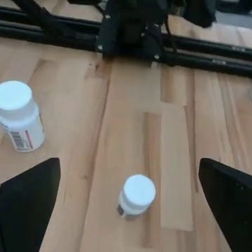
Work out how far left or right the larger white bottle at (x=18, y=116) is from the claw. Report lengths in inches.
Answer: 4.5 in left
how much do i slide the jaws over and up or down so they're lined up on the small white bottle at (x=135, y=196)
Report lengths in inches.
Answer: 0.5 in right; 3.5 in down
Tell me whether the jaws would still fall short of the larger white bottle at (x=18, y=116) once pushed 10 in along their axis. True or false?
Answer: false
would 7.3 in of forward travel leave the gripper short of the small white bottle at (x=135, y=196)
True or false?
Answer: false
